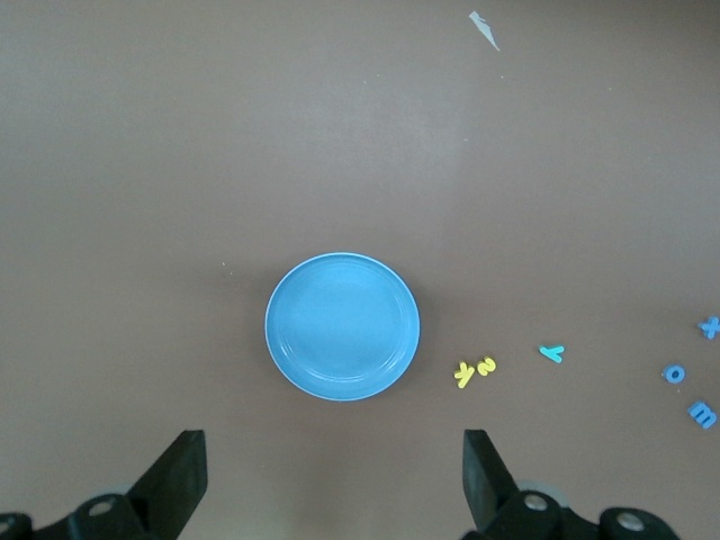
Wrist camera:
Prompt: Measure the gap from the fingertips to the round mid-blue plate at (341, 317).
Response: 411mm

